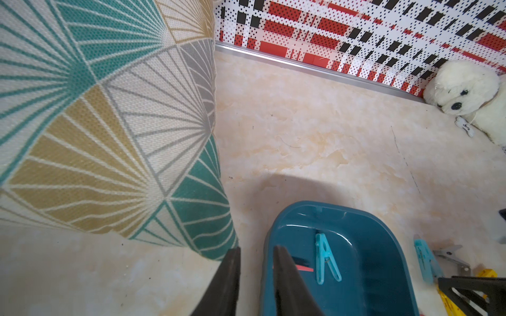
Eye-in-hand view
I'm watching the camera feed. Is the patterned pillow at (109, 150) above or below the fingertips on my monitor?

above

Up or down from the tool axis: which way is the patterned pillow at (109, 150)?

up

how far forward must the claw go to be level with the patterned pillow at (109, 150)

roughly 3.3 centimeters

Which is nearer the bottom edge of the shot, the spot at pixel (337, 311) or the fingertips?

the spot at pixel (337, 311)

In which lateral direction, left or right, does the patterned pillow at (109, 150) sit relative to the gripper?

left

